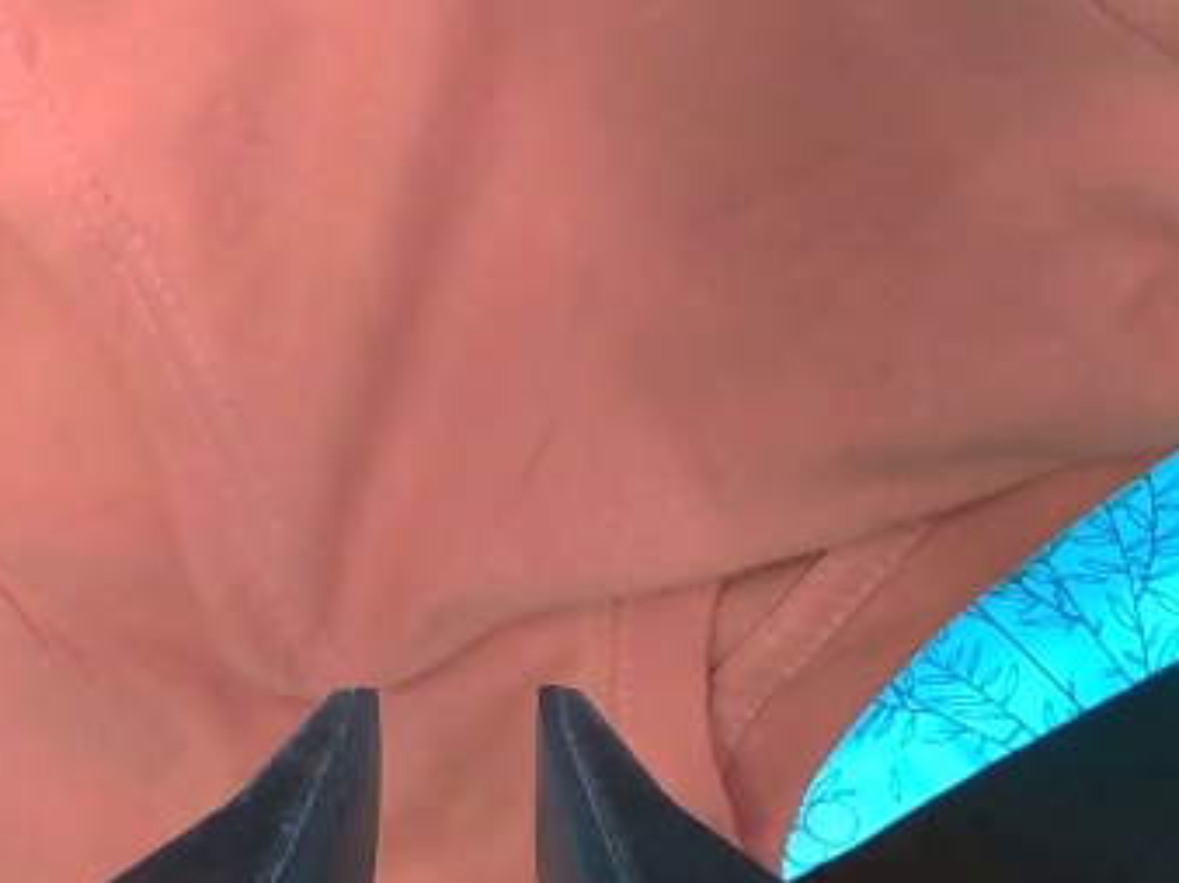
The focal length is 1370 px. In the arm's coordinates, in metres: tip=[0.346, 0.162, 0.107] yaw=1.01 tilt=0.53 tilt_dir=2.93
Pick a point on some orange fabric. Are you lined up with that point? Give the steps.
Orange fabric: at (161, 217)
Going straight down, the gripper lands at: (571, 460)
Error right in the image ~ -0.071 m
Error up in the image ~ 0.039 m
Image right, in the arm's axes = (cos(yaw), sin(yaw)) = (cos(1.01), sin(1.01)) = (0.532, 0.847)
Image up, in the arm's axes = (-sin(yaw), cos(yaw)) = (-0.847, 0.532)
Move = error right * image right + error up * image up = -0.071 * (0.532, 0.847) + 0.039 * (-0.847, 0.532) = (-0.071, -0.039) m
Goal = tip + move = (0.346, 0.162) + (-0.071, -0.039) = (0.275, 0.123) m
Distance to move = sqrt((-0.071)**2 + (-0.039)**2) = 0.081 m
Lined up (within 0.02 m)? 0.081 >= 0.02, so no
